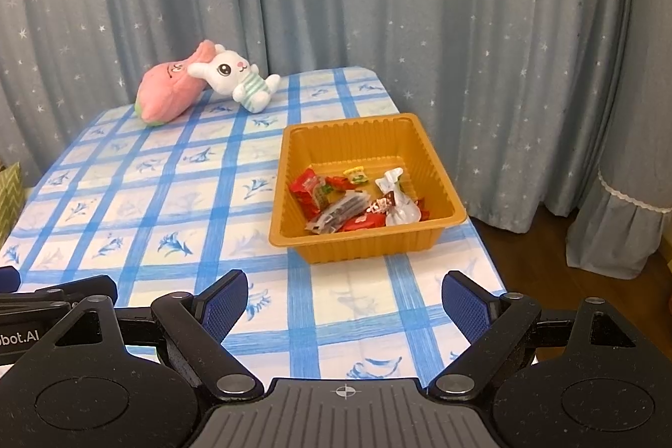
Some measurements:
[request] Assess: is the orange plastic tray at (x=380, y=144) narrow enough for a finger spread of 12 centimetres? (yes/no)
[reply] No
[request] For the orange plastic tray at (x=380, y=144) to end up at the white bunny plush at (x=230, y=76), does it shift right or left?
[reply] left
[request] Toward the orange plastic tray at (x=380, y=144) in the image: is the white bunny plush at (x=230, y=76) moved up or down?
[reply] down
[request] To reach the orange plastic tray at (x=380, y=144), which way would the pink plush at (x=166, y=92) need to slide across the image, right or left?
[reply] right
